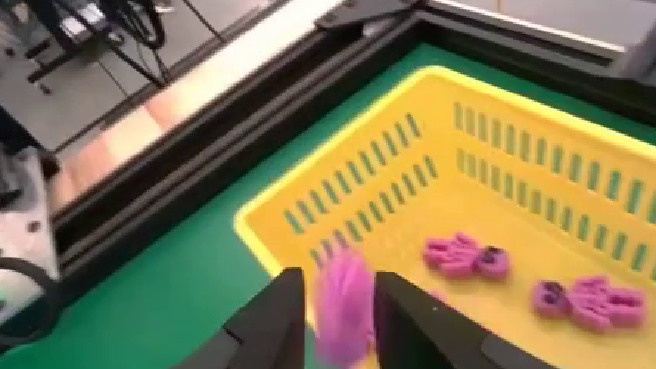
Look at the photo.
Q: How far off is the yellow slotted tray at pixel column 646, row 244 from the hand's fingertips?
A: 4.7 inches
